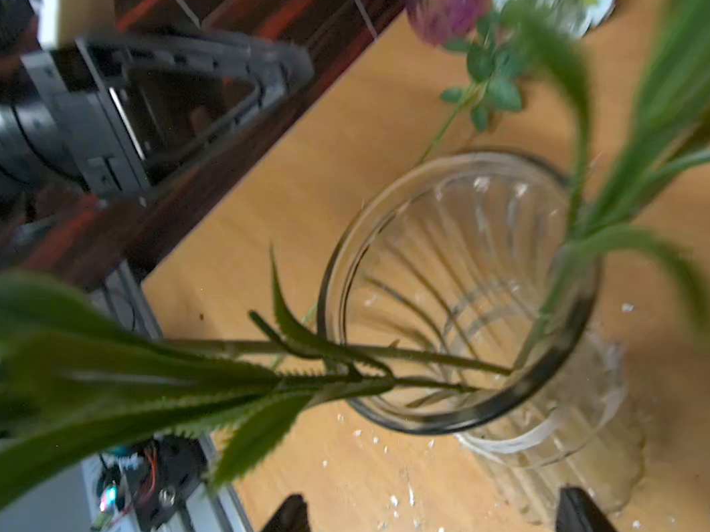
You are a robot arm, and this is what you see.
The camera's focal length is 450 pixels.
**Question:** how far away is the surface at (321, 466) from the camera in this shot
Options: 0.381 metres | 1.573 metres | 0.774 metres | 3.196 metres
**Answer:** 0.381 metres

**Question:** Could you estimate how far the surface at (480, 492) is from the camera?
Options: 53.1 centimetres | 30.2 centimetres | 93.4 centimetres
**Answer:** 30.2 centimetres

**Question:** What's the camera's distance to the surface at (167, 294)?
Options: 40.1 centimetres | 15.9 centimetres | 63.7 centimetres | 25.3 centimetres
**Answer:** 63.7 centimetres

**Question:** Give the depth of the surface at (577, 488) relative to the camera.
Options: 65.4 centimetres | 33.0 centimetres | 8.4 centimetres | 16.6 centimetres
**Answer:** 8.4 centimetres

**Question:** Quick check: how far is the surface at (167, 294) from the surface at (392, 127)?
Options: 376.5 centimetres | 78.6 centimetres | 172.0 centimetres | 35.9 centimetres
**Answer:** 35.9 centimetres

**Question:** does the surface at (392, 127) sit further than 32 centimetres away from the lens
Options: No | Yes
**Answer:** Yes

